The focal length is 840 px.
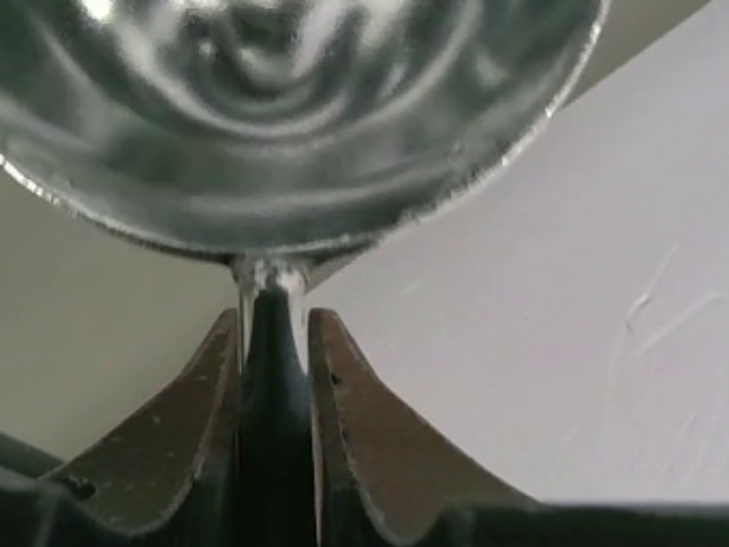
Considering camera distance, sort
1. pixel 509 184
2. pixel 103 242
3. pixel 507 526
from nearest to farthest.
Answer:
pixel 507 526 < pixel 103 242 < pixel 509 184

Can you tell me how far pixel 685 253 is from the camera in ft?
1.76

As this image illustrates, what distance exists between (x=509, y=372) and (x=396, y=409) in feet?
1.47

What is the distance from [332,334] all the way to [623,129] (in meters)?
0.50

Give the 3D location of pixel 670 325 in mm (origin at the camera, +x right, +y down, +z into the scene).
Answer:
(183, 30, 519)

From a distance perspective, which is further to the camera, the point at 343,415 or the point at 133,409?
the point at 133,409

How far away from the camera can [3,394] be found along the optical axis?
474 mm

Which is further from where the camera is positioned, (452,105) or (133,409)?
(133,409)

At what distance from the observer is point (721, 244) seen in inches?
20.87

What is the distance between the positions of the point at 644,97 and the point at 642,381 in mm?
204

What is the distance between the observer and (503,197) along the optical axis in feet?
1.94

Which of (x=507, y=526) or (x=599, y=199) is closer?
(x=507, y=526)

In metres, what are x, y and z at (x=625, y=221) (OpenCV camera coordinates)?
(0.169, -0.035, 0.557)

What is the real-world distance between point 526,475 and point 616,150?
0.23 meters

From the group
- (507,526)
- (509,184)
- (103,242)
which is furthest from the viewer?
(509,184)

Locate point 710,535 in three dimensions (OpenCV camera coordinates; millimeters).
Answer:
(14, 10, 35)

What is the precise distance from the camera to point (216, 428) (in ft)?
0.30

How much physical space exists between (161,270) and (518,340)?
23.0 cm

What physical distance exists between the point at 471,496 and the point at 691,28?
60.1 centimetres

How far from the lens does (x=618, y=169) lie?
57.3 centimetres

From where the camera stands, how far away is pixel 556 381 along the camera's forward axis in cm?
52.7

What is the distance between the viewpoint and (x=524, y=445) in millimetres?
517

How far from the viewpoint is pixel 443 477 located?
0.08 meters
